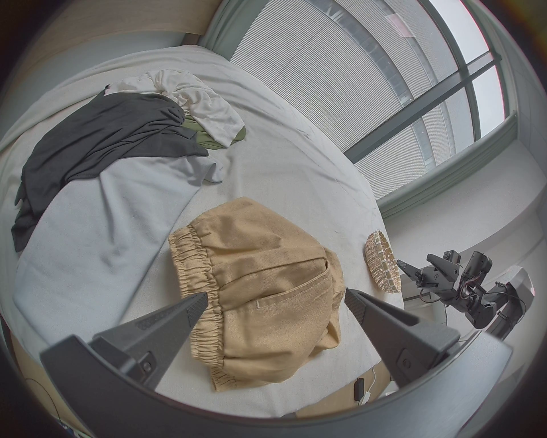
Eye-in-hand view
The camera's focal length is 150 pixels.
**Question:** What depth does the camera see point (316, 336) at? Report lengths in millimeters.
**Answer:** Around 124 millimeters.

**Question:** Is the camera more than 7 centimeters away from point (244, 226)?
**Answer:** Yes.

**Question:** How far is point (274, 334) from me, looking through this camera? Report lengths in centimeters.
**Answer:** Around 11 centimeters.

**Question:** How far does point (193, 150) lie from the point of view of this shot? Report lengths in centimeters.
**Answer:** Around 22 centimeters.

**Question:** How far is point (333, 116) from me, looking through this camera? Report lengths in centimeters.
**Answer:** Around 105 centimeters.

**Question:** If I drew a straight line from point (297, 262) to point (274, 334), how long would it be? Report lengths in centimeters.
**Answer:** Around 7 centimeters.

